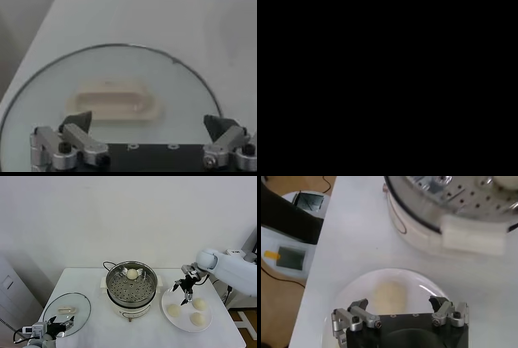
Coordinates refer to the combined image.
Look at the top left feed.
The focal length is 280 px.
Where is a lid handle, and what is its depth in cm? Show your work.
Pixel: (115, 102)
Opposite edges: (67, 101), (159, 101)
Size in the image = 159 − 67 = 92 px
True size ≈ 11.1 cm
Distance from the camera = focal length × true size / size in the image = 280 × 11.1 / 92 = 33.8 cm
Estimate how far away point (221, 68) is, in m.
0.43
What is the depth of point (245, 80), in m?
0.41
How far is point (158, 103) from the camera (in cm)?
34.1
